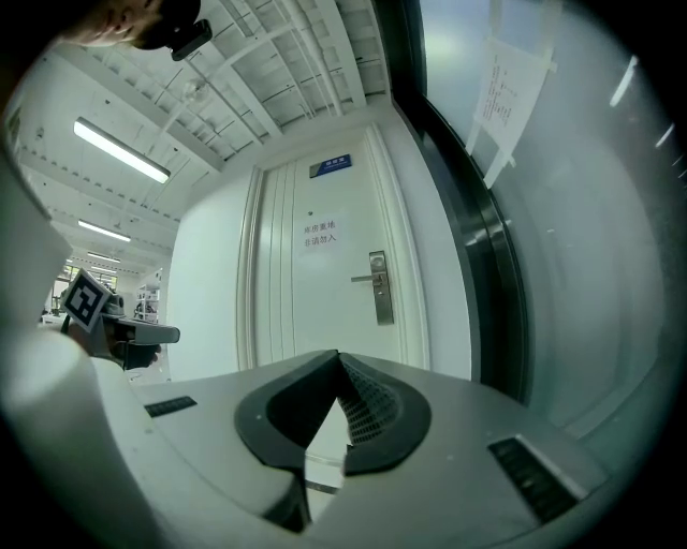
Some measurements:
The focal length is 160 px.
extra camera distance the surface at [220, 186] compared to the surface at [334, 145] - 25.8 cm
camera range to the surface at [452, 356] - 57.0 cm
depth separation the surface at [320, 369] to the surface at [402, 272] - 60.9 cm
